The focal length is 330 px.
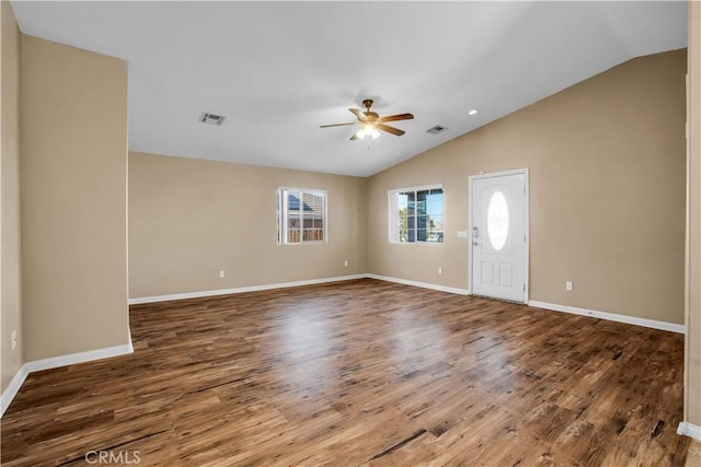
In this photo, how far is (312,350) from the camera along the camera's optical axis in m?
3.34

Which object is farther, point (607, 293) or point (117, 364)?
point (607, 293)

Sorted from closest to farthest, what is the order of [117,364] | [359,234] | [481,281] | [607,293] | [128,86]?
1. [117,364]
2. [128,86]
3. [607,293]
4. [481,281]
5. [359,234]

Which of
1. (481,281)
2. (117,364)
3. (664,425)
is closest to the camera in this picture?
(664,425)

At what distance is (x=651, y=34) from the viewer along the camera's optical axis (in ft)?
11.8

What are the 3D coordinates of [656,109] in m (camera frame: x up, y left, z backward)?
(1.52, -3.76, -4.05)

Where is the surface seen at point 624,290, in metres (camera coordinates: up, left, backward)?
(-0.74, -3.58, -4.30)

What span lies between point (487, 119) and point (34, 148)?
5812mm

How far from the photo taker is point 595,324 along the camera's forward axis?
420 centimetres

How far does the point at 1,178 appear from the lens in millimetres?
2275

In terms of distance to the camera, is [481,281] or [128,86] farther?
[481,281]

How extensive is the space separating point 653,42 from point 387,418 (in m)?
4.94

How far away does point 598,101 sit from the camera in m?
4.51

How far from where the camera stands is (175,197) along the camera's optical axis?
226 inches

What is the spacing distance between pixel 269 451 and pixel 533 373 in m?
2.21

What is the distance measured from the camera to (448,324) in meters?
4.21

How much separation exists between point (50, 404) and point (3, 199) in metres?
1.48

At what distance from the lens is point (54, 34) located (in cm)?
283

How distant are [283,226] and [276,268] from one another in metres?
0.89

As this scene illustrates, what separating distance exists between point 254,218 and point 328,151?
196cm

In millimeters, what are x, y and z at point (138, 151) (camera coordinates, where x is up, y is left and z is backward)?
(1349, 3481, -5406)

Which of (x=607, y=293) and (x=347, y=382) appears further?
(x=607, y=293)

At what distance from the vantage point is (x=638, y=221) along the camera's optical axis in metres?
4.20
